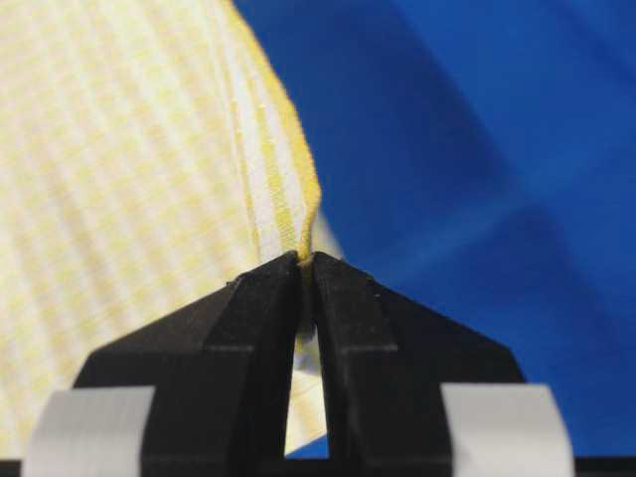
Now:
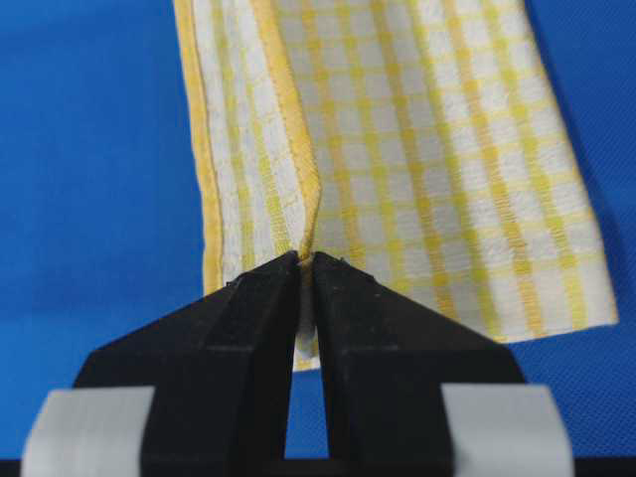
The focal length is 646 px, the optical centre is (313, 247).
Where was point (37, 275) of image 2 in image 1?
out of view
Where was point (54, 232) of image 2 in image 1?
out of view
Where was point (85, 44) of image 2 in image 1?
out of view
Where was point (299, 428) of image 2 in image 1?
out of view
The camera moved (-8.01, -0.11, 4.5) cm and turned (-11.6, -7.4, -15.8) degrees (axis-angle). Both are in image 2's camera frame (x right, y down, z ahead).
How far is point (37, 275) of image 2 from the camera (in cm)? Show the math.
In image 1: out of view, so can't triangulate
Depth by eye ~ 25.9 cm
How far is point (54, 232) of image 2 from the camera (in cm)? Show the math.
In image 1: out of view, so can't triangulate
Depth by eye ~ 26.2 cm
